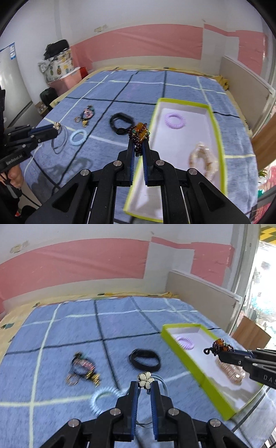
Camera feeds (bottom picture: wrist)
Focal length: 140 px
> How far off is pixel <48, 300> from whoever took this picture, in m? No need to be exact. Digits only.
1.21
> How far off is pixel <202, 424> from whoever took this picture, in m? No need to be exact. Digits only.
0.06
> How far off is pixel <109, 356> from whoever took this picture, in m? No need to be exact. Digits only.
0.28
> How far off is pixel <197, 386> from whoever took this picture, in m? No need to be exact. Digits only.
0.23
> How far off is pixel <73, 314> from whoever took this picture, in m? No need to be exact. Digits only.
0.43
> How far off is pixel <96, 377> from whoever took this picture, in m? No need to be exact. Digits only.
0.22
